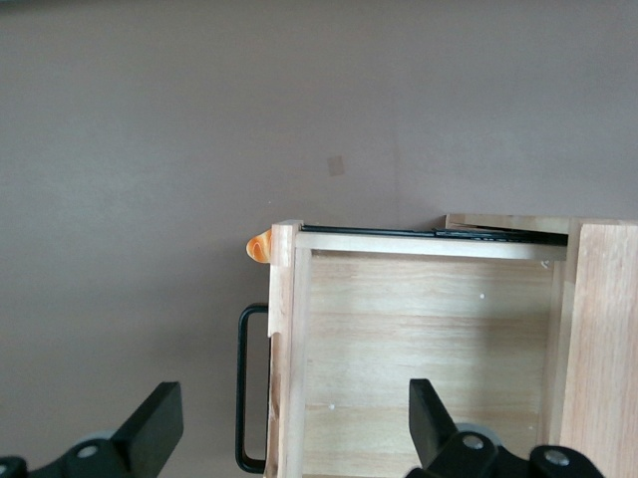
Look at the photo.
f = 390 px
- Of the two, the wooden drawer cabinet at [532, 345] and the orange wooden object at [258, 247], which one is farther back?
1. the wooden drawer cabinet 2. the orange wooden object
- 2
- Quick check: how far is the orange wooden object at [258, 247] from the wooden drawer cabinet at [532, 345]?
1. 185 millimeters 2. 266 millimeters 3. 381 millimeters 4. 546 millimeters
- 3
